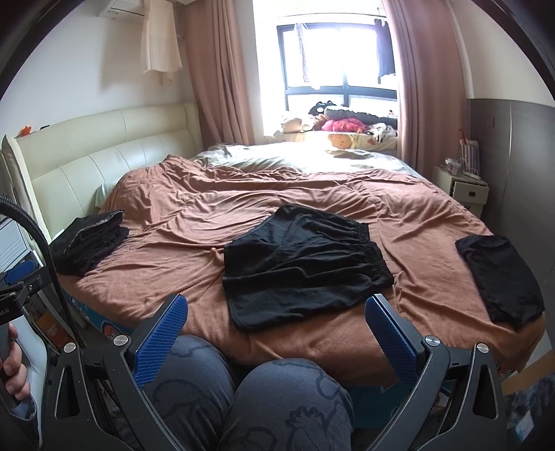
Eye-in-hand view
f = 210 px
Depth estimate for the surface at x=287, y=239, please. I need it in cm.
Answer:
48.9 cm
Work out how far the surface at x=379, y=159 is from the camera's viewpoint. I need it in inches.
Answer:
48.7 in
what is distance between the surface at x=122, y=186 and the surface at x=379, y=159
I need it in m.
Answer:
1.454 m
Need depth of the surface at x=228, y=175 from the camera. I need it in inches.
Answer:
43.2 in
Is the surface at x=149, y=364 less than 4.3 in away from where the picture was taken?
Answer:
Yes
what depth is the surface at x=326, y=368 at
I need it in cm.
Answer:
26.0 cm
